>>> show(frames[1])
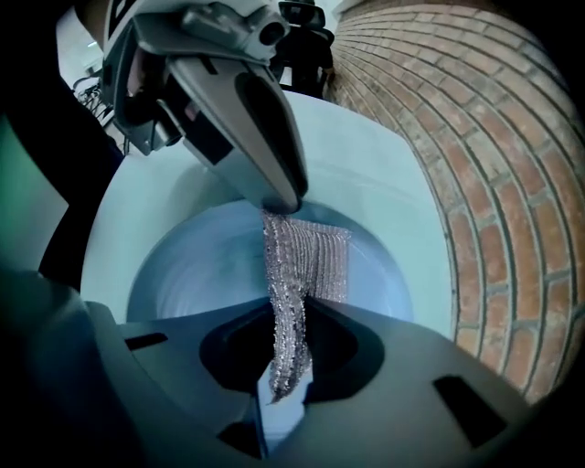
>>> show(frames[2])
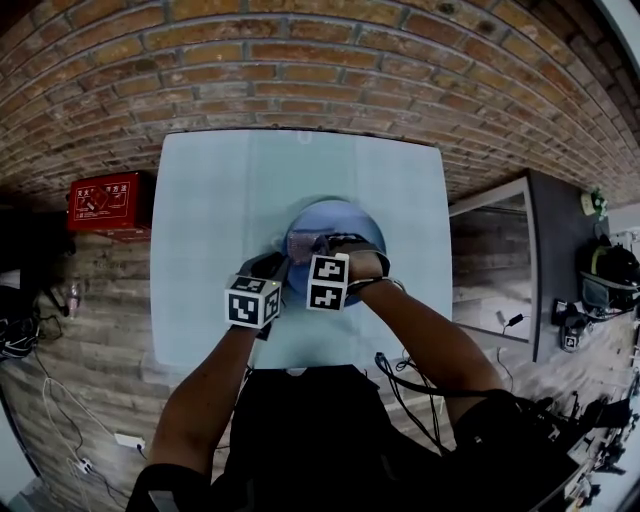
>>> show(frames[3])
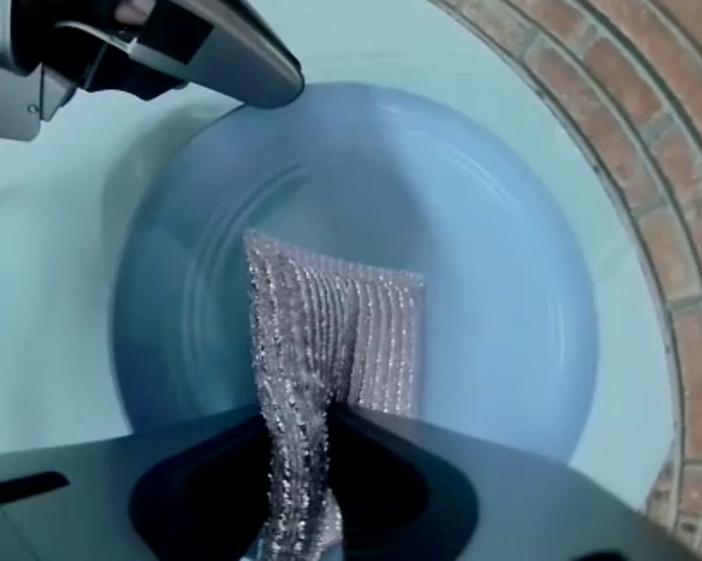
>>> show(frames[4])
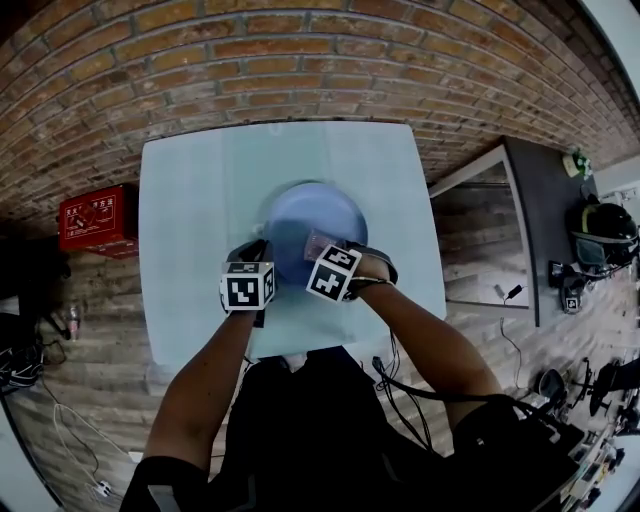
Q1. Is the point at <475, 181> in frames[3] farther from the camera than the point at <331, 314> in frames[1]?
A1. Yes

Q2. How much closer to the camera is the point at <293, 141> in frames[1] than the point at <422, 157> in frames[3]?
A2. 2.7 inches

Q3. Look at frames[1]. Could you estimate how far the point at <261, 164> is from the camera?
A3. 2.4 inches

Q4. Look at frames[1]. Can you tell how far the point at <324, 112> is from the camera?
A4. 8.9 inches

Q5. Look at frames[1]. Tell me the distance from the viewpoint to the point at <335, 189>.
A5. 6.5 inches

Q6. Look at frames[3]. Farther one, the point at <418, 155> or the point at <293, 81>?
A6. The point at <418, 155>

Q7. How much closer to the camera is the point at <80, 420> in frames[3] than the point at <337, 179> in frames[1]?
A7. 3.6 inches

